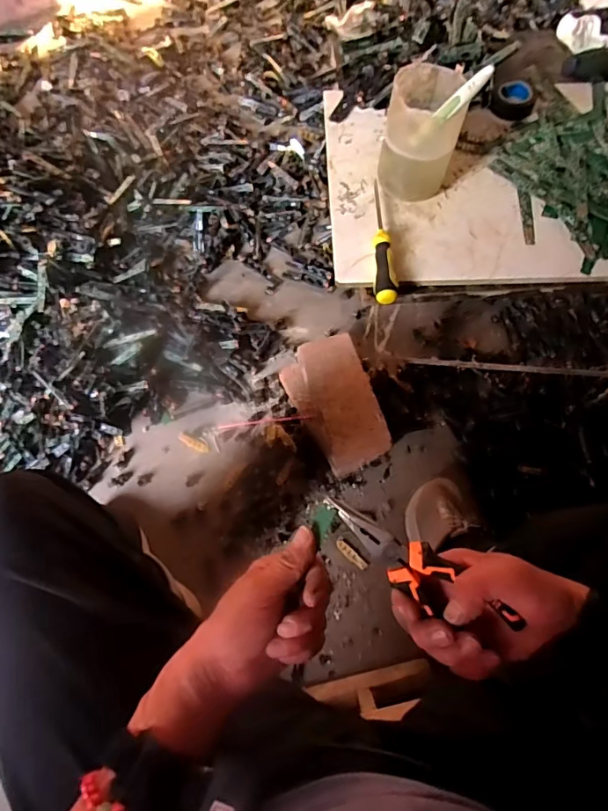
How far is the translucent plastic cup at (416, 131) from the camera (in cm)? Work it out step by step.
Opposite edges: (436, 64), (406, 201)
True size parallel to the image plane ≈ 15.2 cm
Apparent size = sqrt((436 - 406)^2 + (201 - 64)^2) = 140 px
Focal length ≈ 490 px
Depth = focal length * true size / apparent size = 490 * 15.2 / 140 = 53.2 cm
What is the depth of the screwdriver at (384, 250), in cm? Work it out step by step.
Opposite edges: (377, 181), (377, 303)
True size parallel to the image plane ≈ 13.2 cm
Apparent size = 303 - 181 = 122 px
Depth = focal length * true size / apparent size = 490 * 13.2 / 122 = 53.0 cm
